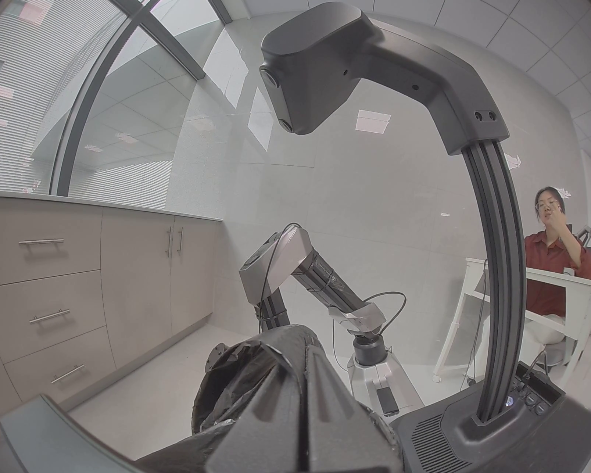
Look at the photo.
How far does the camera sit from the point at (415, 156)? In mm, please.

1029 mm

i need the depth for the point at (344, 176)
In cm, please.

111.5 cm

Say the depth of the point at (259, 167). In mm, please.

1220 mm

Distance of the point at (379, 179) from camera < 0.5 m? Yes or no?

No

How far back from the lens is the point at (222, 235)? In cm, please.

126.6 cm

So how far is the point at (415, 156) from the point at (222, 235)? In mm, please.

1371 mm

